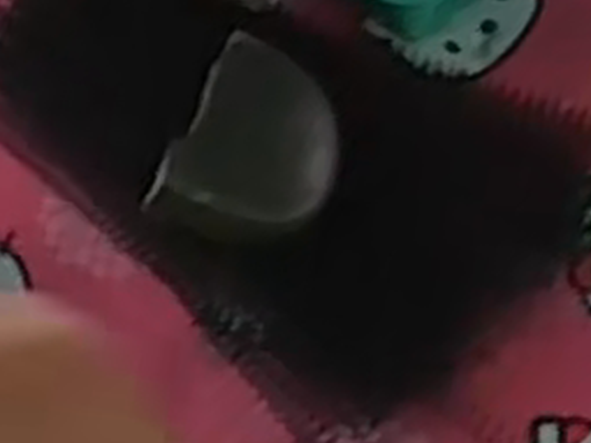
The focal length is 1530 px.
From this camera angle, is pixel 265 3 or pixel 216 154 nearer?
pixel 216 154

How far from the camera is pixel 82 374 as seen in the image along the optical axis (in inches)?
13.79

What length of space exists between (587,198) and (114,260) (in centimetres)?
20.2

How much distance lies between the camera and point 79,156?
2.209 ft

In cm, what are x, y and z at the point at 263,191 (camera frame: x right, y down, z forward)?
(-1.3, -1.2, 61.7)

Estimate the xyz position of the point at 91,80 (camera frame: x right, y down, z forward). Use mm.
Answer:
(-91, -63, 682)

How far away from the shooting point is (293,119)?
0.631 metres

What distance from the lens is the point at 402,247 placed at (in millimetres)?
638

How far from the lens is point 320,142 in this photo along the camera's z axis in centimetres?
62.7

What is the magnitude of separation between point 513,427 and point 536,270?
6.7 centimetres

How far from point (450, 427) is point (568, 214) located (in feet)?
0.343

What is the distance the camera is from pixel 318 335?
2.054 feet

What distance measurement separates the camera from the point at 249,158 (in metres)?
0.623

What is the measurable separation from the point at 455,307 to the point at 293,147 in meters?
0.093

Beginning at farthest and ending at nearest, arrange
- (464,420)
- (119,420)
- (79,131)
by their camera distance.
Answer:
(79,131), (464,420), (119,420)

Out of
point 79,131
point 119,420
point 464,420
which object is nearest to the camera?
point 119,420

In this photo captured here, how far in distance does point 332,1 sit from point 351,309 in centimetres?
16.2

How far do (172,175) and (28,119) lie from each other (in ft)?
0.338

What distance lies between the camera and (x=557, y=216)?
63.7cm

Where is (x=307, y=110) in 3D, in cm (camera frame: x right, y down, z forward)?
(0.5, -4.6, 63.2)

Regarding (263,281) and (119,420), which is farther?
(263,281)

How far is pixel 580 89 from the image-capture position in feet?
2.223

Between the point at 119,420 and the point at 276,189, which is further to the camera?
the point at 276,189
